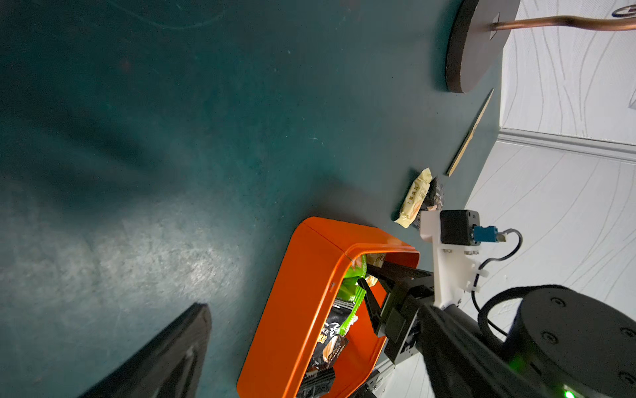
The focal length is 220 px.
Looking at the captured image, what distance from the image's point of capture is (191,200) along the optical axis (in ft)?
0.422

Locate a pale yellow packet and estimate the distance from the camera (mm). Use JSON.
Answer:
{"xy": [413, 200], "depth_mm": 331}

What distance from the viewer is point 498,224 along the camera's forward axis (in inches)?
26.33

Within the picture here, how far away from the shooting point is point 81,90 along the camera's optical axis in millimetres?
87

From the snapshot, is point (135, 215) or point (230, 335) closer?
point (135, 215)

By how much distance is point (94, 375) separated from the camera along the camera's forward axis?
123 mm

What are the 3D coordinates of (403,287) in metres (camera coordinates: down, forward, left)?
(0.088, 0.222, -0.089)

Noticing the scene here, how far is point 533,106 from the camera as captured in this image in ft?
1.880

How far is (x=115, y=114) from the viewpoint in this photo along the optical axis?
95 mm

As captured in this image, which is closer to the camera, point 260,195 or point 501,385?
point 501,385

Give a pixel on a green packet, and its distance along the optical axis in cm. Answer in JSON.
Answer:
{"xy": [350, 286], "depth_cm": 25.3}

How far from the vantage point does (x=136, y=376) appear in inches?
2.38

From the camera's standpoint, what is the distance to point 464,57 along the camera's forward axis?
0.908ft

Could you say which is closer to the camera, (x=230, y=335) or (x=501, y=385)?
(x=501, y=385)

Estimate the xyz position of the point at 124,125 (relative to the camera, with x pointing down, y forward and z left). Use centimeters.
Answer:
(-2.8, 9.9, 8.5)

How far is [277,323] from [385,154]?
7.69 inches

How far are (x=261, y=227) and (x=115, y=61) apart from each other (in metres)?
0.116

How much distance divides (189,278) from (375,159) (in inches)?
7.84

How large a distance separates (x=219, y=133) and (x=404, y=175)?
0.844 feet
